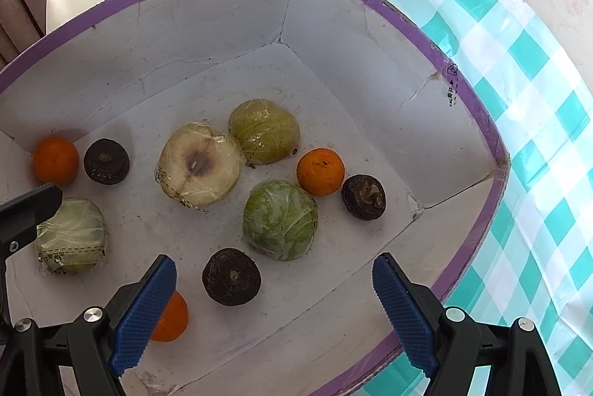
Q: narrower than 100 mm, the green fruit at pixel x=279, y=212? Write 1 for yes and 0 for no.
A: 1
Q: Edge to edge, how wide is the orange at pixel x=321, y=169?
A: Approximately 37 mm
